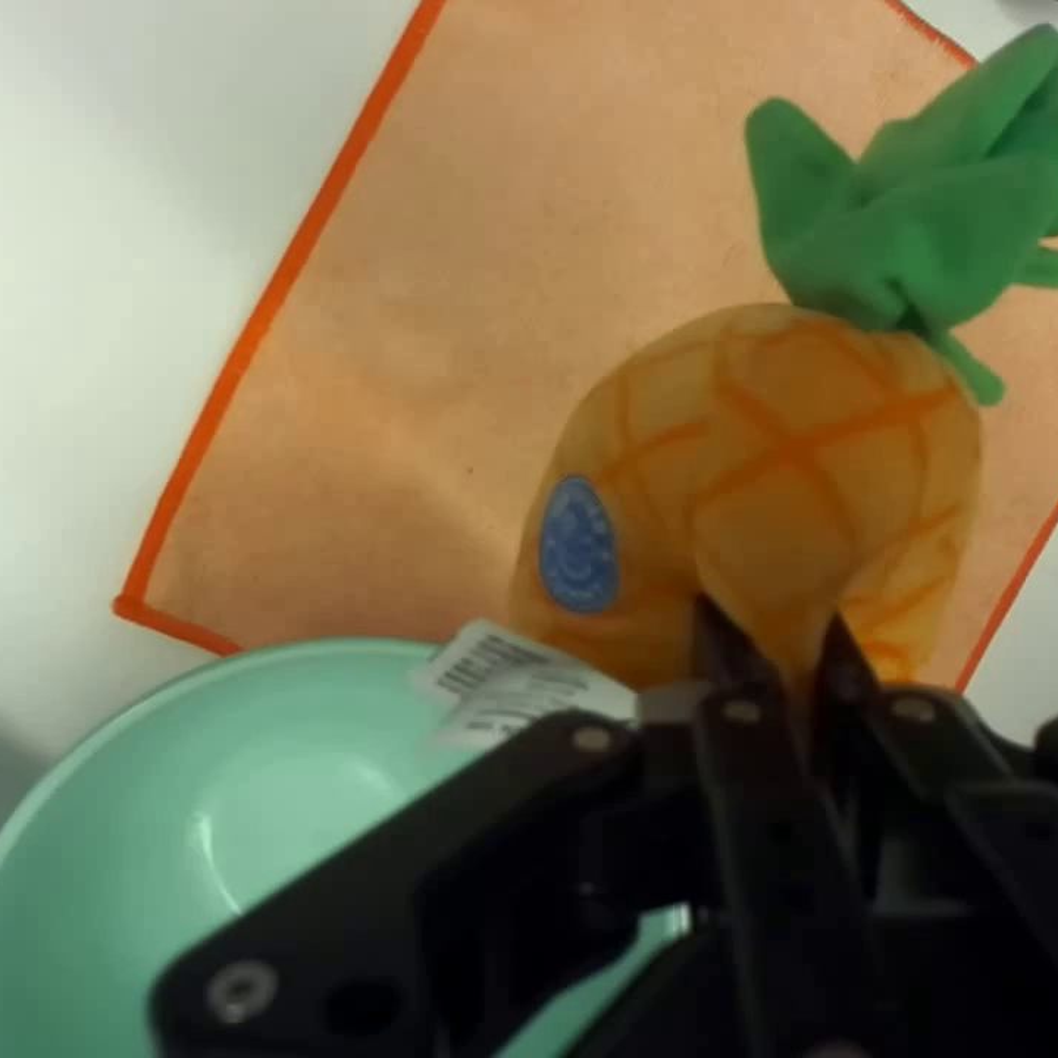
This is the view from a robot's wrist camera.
Q1. To drag the pale green bowl at pixel (271, 754) toward the centre of the photo, which way should it be pulled, right or left?
A1. right

Q2. Of the two sideways gaps around the pale green bowl at pixel (271, 754), is the gap to the left border the smaller one?
A2. yes

